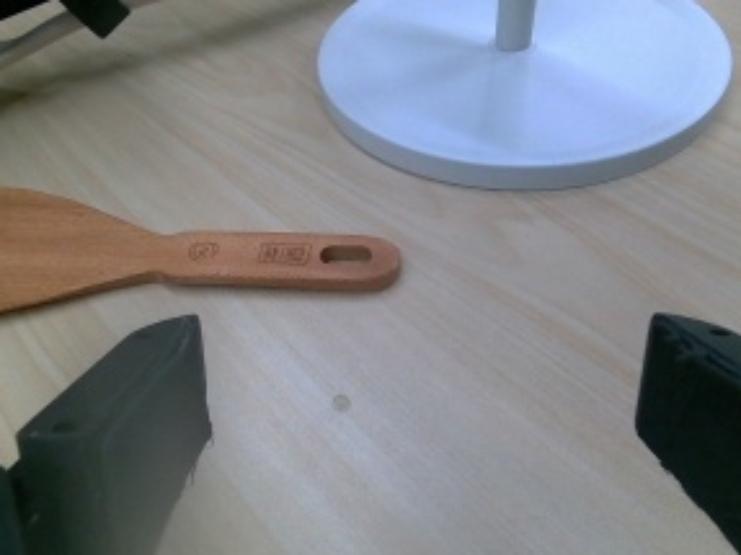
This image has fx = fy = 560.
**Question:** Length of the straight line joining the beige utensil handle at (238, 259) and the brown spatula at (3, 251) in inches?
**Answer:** 4.3

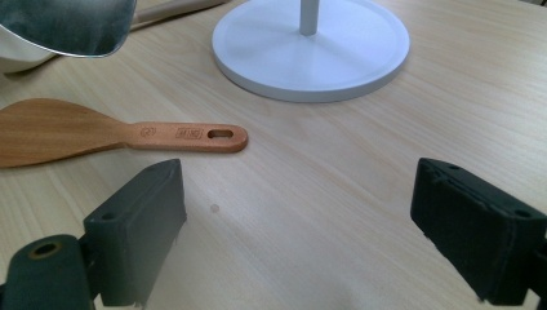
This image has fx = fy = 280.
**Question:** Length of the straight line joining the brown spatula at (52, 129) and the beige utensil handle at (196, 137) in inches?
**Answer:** 4.9

